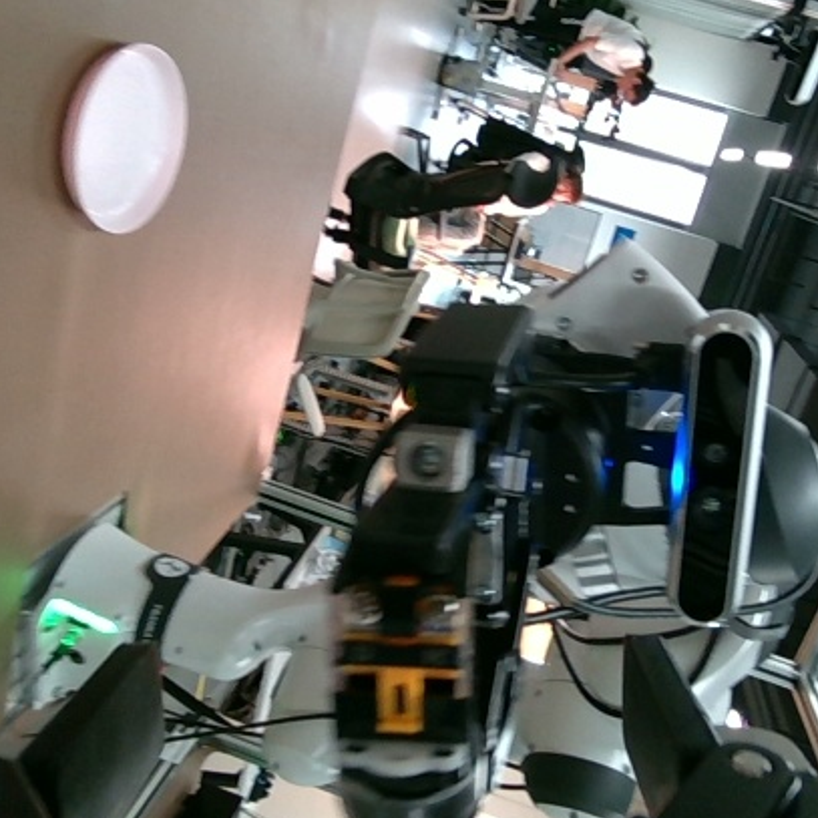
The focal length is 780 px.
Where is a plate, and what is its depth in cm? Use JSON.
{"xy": [125, 123], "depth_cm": 75.9}
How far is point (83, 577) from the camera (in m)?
0.904
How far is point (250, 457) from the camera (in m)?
1.536
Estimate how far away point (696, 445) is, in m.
0.295
